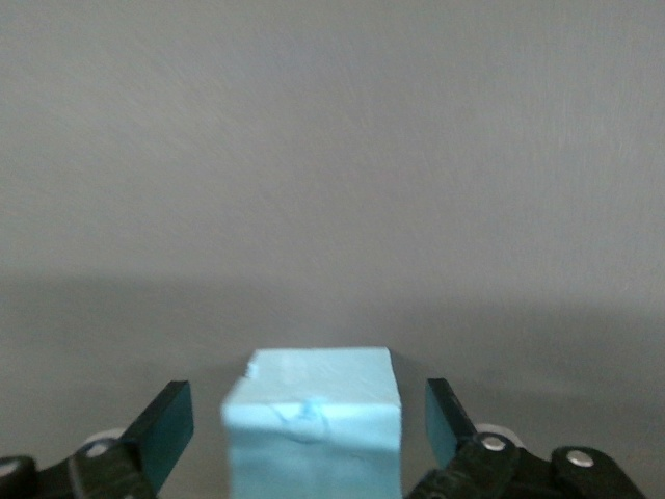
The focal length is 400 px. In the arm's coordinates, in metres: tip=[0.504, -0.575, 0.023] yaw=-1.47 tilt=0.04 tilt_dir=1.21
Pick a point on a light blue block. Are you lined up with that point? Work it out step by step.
Light blue block: at (313, 416)
Going straight down, the gripper lands at: (310, 406)
Error right in the image ≈ 0.004 m
Error up in the image ≈ 0.007 m (measured in the arm's xy plane; from this camera angle, the point appears below the landing spot)
Image right, in the arm's axes = (cos(yaw), sin(yaw)) = (cos(-1.47), sin(-1.47)) = (0.101, -0.995)
Image up, in the arm's axes = (-sin(yaw), cos(yaw)) = (0.995, 0.101)
Move = error right * image right + error up * image up = 0.004 * (0.101, -0.995) + 0.007 * (0.995, 0.101) = (0.007, -0.003) m
New position = tip + move = (0.504, -0.575) + (0.007, -0.003) = (0.511, -0.578) m
Distance to move = sqrt(0.007^2 + (-0.003)^2) = 0.008 m
Lined up (within 0.02 m)? 0.008 < 0.02, so yes
